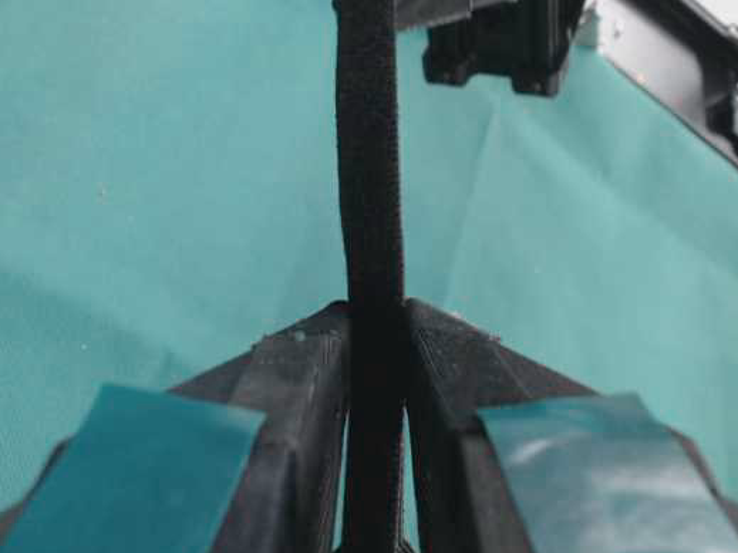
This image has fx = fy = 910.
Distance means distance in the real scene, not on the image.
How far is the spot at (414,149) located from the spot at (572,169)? About 14.3 cm.
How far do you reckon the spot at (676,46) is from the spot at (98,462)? About 88.6 cm.
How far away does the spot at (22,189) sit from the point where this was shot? About 36.4 cm.
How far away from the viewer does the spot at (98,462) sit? About 7.5 cm.
